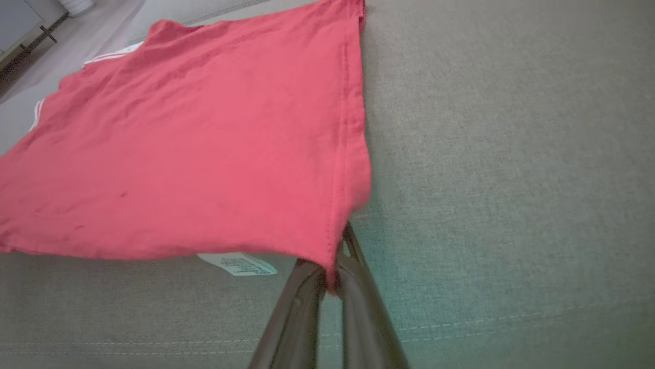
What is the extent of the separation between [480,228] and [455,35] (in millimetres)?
186

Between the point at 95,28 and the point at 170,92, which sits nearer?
the point at 170,92

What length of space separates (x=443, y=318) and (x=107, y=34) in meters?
2.698

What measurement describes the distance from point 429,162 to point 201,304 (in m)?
0.182

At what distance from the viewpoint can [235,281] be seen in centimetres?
16.8

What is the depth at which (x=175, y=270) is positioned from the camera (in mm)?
178

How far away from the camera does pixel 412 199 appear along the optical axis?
0.165m

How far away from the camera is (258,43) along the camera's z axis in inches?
10.52

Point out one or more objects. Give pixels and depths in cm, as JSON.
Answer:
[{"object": "white care label", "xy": [238, 263], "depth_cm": 16.9}]

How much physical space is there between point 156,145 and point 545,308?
30.4cm

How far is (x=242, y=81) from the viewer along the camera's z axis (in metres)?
0.236

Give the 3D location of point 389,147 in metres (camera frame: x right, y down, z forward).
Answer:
(0.045, -0.042, 0.182)

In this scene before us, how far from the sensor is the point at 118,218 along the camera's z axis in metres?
0.177

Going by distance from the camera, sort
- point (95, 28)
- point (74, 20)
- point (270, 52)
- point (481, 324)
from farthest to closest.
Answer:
point (74, 20)
point (95, 28)
point (270, 52)
point (481, 324)

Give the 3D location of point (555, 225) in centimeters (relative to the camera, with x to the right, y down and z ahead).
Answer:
(13.5, 1.2, 14.5)

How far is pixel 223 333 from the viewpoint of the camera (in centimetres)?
16.0

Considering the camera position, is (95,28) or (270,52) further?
(95,28)
